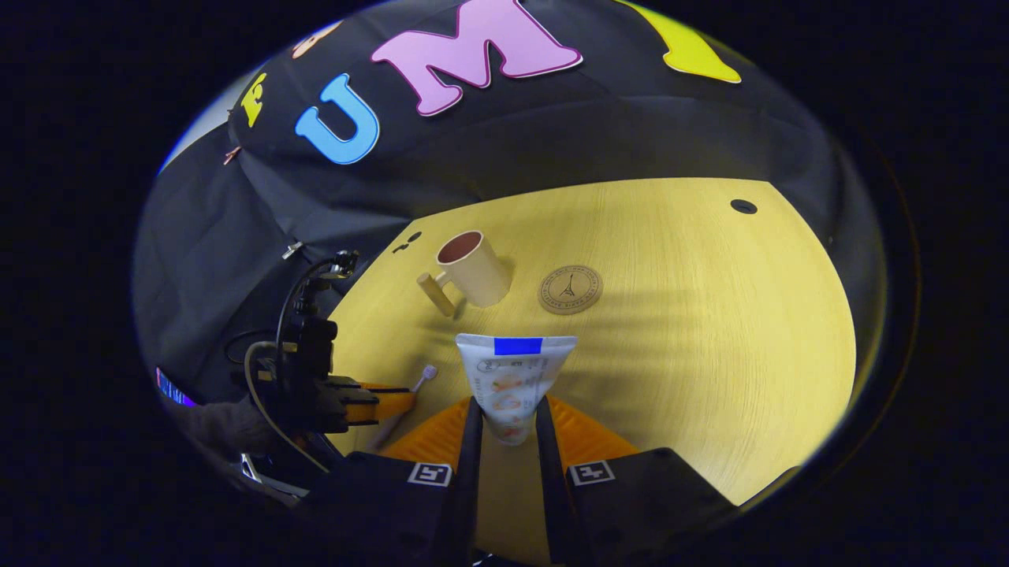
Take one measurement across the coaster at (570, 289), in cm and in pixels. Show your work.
True size ≈ 8.3 cm
Edge pixels: (540, 290), (601, 290)
Size in pixels = 601 - 540 = 61 px
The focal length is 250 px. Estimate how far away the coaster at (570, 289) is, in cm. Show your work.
Distance from the camera = focal length · true size / size in pixels = 250 · 8.3 / 61 = 34.0 cm
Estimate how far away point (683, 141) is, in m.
0.31
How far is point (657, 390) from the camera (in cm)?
18.4
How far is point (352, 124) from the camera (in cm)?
42.3
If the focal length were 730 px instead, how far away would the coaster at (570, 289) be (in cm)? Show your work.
Distance from the camera = focal length · true size / size in pixels = 730 · 8.3 / 61 = 99.3 cm
